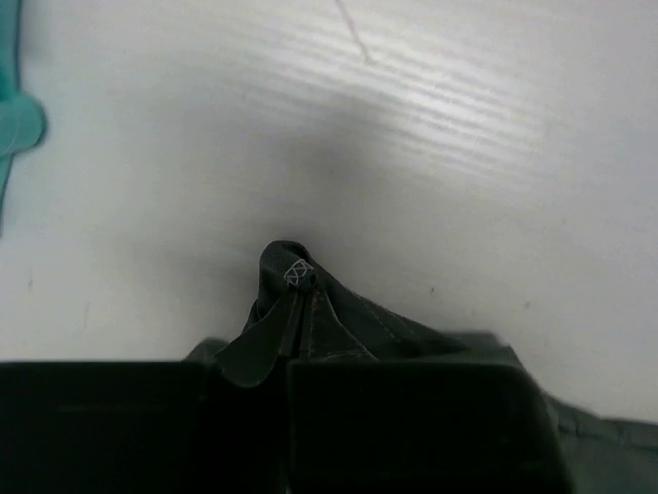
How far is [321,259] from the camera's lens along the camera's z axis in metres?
0.15

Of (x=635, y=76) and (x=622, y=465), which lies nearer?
(x=635, y=76)

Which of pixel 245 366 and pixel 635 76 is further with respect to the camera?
pixel 635 76

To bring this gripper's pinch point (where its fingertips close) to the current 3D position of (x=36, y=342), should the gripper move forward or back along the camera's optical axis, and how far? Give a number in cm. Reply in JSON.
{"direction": "forward", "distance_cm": 2.1}

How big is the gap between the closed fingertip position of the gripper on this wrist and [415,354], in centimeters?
4.8

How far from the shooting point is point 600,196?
0.14 m

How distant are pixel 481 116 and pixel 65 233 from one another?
0.522ft

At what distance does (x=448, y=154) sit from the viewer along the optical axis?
5.44 inches

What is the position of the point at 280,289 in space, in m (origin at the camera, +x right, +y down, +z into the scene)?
(-0.014, 0.014, 0.142)

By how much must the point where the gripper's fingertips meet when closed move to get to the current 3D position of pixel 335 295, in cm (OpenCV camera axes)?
(1.1, 0.0, 0.1)

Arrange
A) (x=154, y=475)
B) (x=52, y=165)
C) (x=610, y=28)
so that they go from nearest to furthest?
(x=154, y=475) → (x=610, y=28) → (x=52, y=165)

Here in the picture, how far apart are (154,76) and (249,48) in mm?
34

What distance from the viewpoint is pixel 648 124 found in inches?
5.18

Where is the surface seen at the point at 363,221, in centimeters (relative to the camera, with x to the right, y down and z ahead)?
(1.5, -1.1, 14.7)

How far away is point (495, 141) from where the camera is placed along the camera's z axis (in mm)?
136

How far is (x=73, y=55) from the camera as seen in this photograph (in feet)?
0.45

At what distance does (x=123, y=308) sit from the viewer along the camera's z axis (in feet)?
0.54

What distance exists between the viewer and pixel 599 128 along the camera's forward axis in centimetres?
13.3

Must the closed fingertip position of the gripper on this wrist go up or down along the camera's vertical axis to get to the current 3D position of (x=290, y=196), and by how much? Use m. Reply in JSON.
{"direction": "up", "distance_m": 0.036}

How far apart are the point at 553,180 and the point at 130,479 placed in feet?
0.49

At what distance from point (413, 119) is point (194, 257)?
3.72 inches

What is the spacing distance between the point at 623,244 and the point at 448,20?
100 millimetres

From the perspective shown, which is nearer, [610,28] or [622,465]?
[610,28]

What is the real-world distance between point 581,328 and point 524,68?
9.8 cm

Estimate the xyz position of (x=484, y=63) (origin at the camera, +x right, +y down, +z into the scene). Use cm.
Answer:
(5.3, -6.1, 12.9)

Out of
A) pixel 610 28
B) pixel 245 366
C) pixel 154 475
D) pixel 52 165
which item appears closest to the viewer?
pixel 154 475

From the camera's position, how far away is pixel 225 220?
15.0 cm
